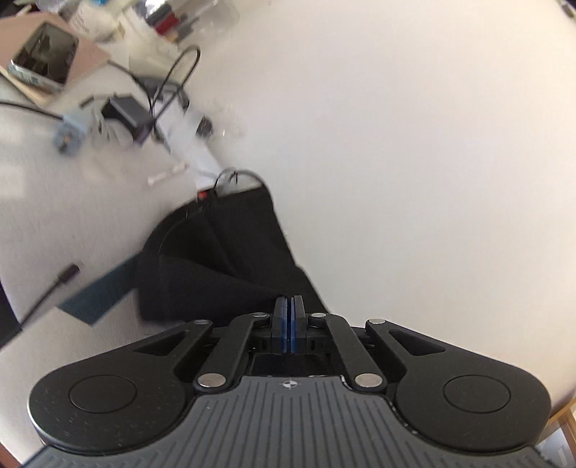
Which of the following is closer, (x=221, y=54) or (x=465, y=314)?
(x=221, y=54)

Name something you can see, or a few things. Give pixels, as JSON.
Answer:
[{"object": "black trousers", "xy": [215, 266]}]

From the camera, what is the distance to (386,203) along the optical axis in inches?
23.07

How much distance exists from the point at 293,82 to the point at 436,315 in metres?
0.713

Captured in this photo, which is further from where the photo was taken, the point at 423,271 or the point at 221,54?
the point at 423,271

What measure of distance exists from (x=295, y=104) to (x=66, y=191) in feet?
1.621

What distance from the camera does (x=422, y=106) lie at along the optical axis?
520 millimetres

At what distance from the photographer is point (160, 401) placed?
0.048m

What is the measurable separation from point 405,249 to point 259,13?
67.5cm

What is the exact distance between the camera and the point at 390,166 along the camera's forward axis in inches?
22.17

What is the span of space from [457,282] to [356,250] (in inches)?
12.64

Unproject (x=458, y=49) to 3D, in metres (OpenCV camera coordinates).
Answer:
(0.440, -0.491, 0.460)

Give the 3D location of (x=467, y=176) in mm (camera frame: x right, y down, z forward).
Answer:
(448, -156, 556)

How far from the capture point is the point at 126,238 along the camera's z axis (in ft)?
0.692

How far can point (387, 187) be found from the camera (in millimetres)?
576

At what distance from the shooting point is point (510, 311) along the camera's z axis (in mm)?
658

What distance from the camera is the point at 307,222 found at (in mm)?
607
